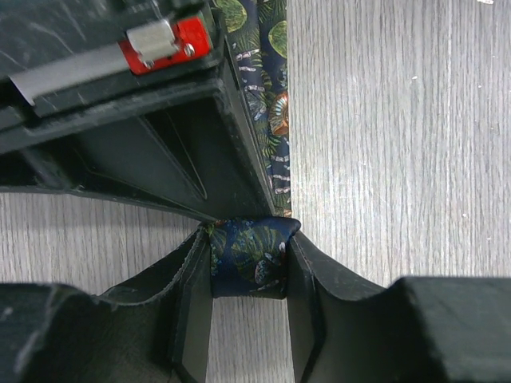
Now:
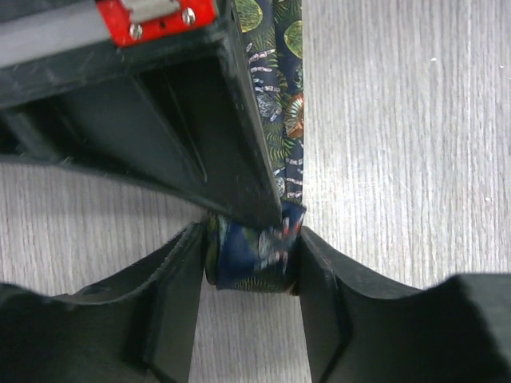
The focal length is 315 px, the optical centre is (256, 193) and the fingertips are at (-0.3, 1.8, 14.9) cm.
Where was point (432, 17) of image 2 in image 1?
[414, 36]
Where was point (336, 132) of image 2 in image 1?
[318, 146]
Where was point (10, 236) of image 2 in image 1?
out of view
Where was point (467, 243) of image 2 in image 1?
[444, 258]
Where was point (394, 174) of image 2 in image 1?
[374, 189]
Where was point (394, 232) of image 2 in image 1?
[373, 246]
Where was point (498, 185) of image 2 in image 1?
[475, 202]
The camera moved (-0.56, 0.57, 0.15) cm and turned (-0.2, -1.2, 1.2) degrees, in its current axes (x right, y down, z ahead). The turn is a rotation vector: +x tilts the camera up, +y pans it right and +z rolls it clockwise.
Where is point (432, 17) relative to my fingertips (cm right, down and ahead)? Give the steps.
In image 1: (414, 36)
Lens distortion: small
With the camera's turn undone = (414, 36) rotated by (0.2, 1.2, -1.2) degrees = (419, 30)
Disparity in x = 419 - 432 = -13 px
Pixels from centre = 419 - 256 = 163 px
Depth = (focal length * move right - pixels from centre * move ahead) / disparity = (315 * (-0.56) - 163 * 0.15) / (-13) = (-176.4 - 24.45) / (-13) = -200.85 / (-13) = 15.4 cm
Right of the camera: about 8.8 cm
Down from the camera: about -8.8 cm
Offset = (right, down, depth) - fingertips = (8.8, -8.8, 15.4) - (-0.3, 1.8, 14.9) = (9.1, -10.6, 0.5) cm
Between the fingers? no
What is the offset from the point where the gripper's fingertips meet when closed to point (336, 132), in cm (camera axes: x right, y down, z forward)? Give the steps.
In image 1: (318, 146)
Lens distortion: small
With the camera's turn undone = (318, 146) rotated by (0.2, 1.2, -1.2) degrees = (324, 143)
Disparity in x = 324 - 336 = -12 px
Pixels from centre = 324 - 256 = 68 px
Depth = (focal length * move right - pixels from centre * move ahead) / disparity = (315 * (-0.56) - 68 * 0.15) / (-12) = (-176.4 - 10.2) / (-12) = -186.6 / (-12) = 15.5 cm
Right of the camera = (x - centre x) * depth / focal length = (336 - 256) * 15.5 / 315 = 3.9 cm
Down from the camera = (y - centre y) * depth / focal length = (132 - 193) * 15.5 / 315 = -3.0 cm
Offset = (right, down, depth) - fingertips = (3.9, -3.0, 15.5) - (-0.3, 1.8, 14.9) = (4.2, -4.8, 0.6) cm
Between the fingers? no
